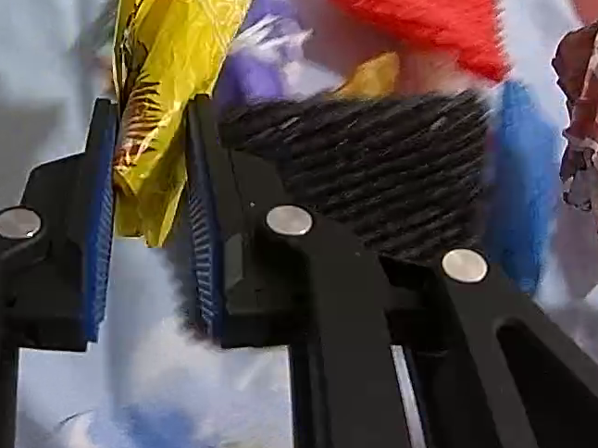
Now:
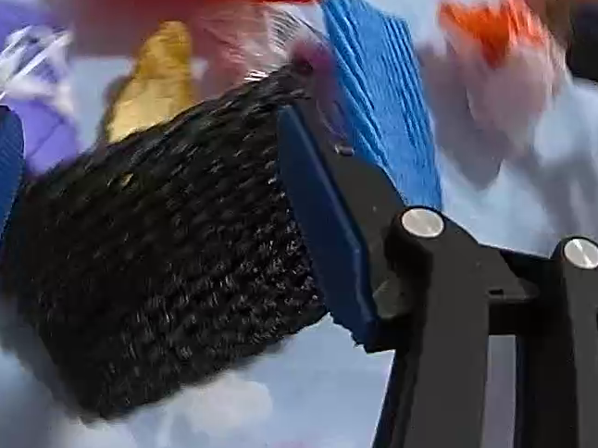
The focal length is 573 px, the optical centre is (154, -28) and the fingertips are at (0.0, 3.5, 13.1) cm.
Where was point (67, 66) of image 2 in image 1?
[299, 53]
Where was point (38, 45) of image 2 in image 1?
[281, 32]
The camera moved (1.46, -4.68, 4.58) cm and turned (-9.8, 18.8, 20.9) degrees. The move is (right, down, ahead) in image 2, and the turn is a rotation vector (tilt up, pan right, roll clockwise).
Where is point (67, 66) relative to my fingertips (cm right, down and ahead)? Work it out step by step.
In image 1: (299, 53)
Lens distortion: small
Without the rotation = (299, 53) rotated by (9.8, -18.8, -20.9) degrees = (112, -67)
Parallax in y = -67 - 66 = -133 px
Pixels from centre = -67 - (-28) = -39 px
Depth = (focal length * move down - pixels from centre * move ahead) / parallax = (573 * (-4.68) - (-39) * 4.58) / (-133) = (-2681.64 - (-178.62)) / (-133) = -2503.02 / (-133) = 18.8 cm
Right of the camera = (x - centre x) * depth / focal length = (67 - 154) * 18.8 / 573 = -2.9 cm
Down from the camera = (y - centre y) * depth / focal length = (66 - (-28)) * 18.8 / 573 = 3.1 cm
From the fingertips = (right, down, depth) - fingertips = (-2.9, 3.1, 18.8) - (0.0, 3.5, 13.1) = (-2.9, -0.4, 5.7) cm
Would the fingertips close on that exact spot? no
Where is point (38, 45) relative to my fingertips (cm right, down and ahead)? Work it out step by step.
In image 1: (281, 32)
Lens distortion: small
Without the rotation = (281, 32) rotated by (9.8, -18.8, -20.9) degrees = (89, -80)
Parallax in y = -80 - 45 = -125 px
Pixels from centre = -80 - (-28) = -52 px
Depth = (focal length * move down - pixels from centre * move ahead) / parallax = (573 * (-4.68) - (-52) * 4.58) / (-125) = (-2681.64 - (-238.16)) / (-125) = -2443.48 / (-125) = 19.5 cm
Right of the camera = (x - centre x) * depth / focal length = (38 - 154) * 19.5 / 573 = -3.9 cm
Down from the camera = (y - centre y) * depth / focal length = (45 - (-28)) * 19.5 / 573 = 2.5 cm
From the fingertips = (right, down, depth) - fingertips = (-3.9, 2.5, 19.5) - (0.0, 3.5, 13.1) = (-3.9, -1.0, 6.4) cm
Would the fingertips close on that exact spot? no
